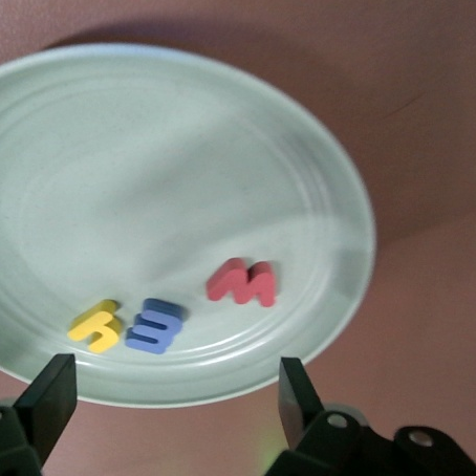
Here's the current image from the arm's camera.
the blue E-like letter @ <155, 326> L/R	Left.
